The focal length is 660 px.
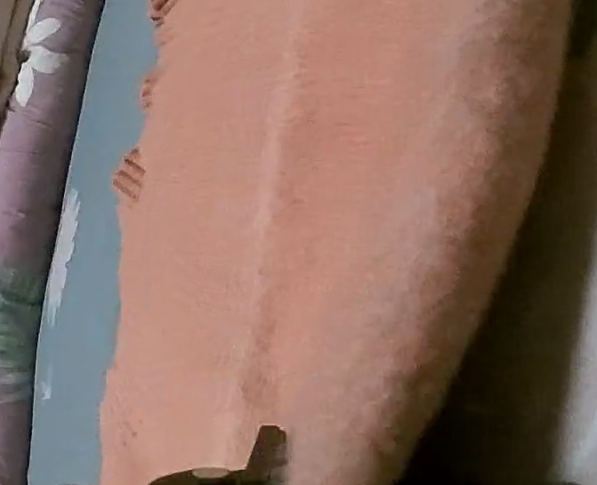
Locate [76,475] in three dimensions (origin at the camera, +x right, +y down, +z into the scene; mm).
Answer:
(-165, 169, 446)

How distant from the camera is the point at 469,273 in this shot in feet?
0.310

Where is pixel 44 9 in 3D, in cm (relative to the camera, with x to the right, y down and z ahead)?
(-32.2, -29.9, 76.1)

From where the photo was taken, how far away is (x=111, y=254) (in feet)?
1.395

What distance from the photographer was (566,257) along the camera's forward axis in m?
0.101

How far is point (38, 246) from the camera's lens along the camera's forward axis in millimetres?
758

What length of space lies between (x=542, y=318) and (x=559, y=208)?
0.018 metres

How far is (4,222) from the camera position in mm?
745

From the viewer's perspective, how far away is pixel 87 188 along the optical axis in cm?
57.2

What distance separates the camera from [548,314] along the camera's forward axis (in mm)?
102

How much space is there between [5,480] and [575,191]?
2.682ft

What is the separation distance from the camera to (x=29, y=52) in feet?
2.509

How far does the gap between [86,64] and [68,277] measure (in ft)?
1.009

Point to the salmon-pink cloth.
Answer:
(356, 115)

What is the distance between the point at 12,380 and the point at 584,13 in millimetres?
786
